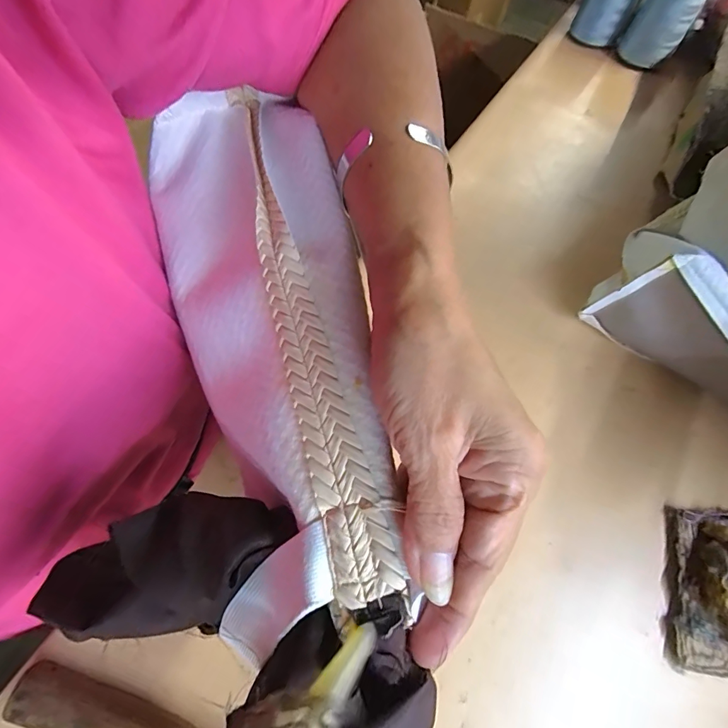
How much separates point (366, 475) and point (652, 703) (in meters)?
0.327

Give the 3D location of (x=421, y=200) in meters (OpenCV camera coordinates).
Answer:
(0.023, -0.065, 0.157)

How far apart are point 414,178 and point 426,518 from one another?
13.0cm

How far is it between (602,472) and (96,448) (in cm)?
39.3

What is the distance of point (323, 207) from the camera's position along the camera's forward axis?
19.4 cm

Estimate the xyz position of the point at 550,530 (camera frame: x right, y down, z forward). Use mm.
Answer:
(158, 141, 337)

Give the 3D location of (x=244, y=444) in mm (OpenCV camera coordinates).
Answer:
(-54, 36, 180)

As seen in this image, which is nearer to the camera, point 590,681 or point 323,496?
point 323,496

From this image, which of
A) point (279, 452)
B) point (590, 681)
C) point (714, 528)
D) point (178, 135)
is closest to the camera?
point (279, 452)

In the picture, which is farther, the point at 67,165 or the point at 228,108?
the point at 228,108

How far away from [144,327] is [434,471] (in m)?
0.165

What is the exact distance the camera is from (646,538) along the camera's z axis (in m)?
0.338

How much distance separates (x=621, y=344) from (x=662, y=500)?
0.153 m

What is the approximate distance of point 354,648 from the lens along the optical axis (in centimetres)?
12.7

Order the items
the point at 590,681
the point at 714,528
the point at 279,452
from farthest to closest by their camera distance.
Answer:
the point at 714,528, the point at 590,681, the point at 279,452

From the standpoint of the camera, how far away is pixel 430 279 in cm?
14.2

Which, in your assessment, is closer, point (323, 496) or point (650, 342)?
point (323, 496)

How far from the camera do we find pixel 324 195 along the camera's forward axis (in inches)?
7.69

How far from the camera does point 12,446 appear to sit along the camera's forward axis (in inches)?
7.01

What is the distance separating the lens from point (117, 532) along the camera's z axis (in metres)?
0.160

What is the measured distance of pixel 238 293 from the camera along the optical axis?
0.631ft

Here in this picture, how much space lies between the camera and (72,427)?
0.196 m

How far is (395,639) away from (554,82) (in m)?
0.793
